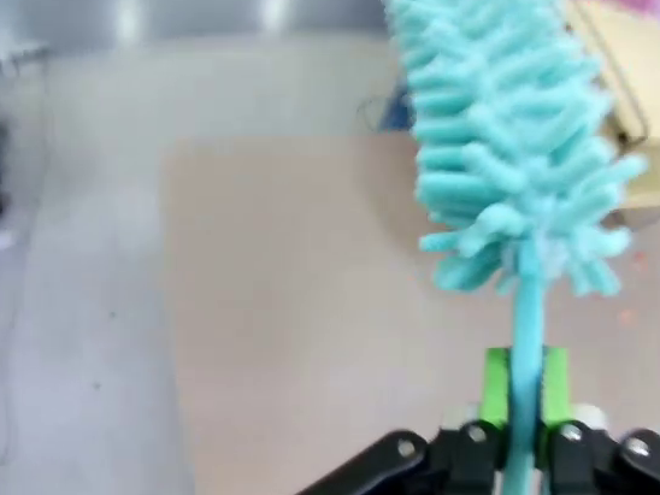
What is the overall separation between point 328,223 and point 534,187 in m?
0.495

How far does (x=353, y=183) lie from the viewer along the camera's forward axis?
675 mm

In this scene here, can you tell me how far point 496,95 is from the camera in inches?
5.50

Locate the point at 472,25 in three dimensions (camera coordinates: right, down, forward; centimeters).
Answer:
(5.5, -8.8, 15.1)

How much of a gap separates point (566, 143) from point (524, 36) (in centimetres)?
4.7

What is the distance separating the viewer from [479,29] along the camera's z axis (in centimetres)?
15.0

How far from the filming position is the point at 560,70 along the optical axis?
0.458 feet

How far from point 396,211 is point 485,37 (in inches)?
21.29

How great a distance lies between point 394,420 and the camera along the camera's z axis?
54.7 cm

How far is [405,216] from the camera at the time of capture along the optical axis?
691 mm

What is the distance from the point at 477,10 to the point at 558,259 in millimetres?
104

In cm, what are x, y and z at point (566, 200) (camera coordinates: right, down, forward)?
(8.0, -1.7, 13.3)

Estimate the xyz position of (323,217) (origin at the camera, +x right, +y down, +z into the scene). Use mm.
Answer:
(-10, -44, 624)

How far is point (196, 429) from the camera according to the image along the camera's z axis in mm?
442

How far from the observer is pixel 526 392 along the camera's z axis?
124 mm

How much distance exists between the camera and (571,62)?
0.138 metres

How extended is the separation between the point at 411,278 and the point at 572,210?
1.714ft
